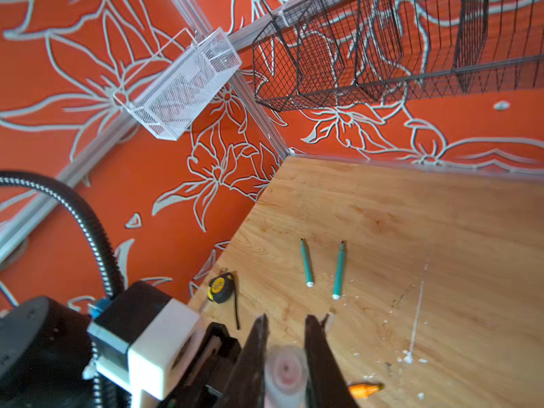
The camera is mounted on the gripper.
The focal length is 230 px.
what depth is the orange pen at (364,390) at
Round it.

14 in.

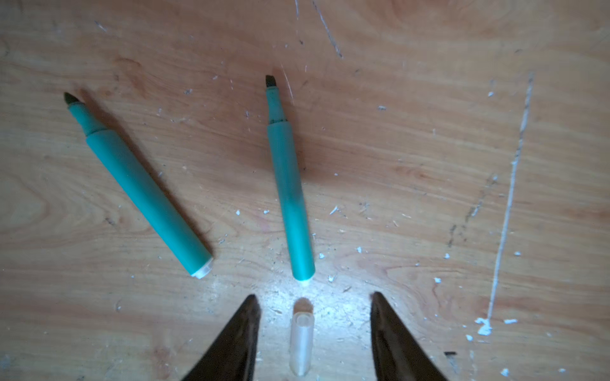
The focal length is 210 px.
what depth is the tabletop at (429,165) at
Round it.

6 in.

